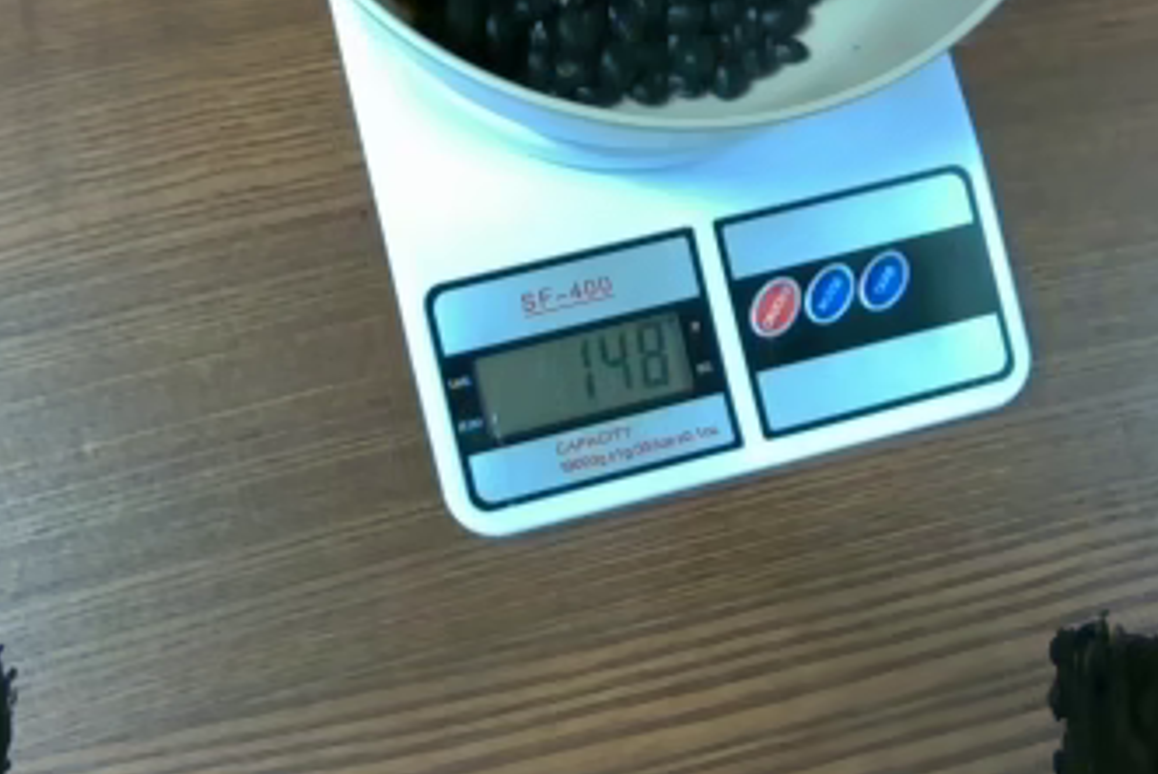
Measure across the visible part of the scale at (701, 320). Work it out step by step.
Physical span ~ 15.0 cm
Edge pixels: (393, 269), (973, 137)
Span in the image = sqrt((973 - 393)**2 + (269 - 137)**2) = 595 px
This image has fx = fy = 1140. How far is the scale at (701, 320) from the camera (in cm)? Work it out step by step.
Depth = focal length * physical span / span in the image = 1140 * 15.0 / 595 = 28.7 cm
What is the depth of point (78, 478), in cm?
28.2
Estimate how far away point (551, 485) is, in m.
0.27
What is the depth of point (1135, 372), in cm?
30.6
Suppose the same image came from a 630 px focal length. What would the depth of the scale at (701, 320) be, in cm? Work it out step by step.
Depth = focal length * physical span / span in the image = 630 * 15.0 / 595 = 15.9 cm
